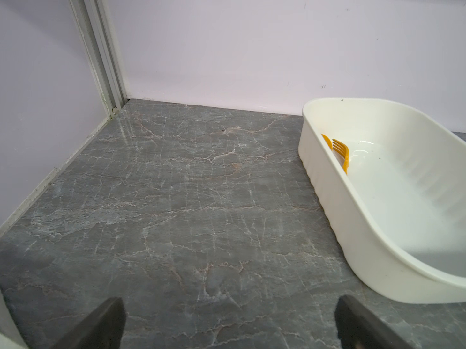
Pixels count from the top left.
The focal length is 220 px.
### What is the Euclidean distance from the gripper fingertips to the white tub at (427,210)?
0.28 m

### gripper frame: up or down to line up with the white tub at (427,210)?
down

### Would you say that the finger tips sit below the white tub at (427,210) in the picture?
yes

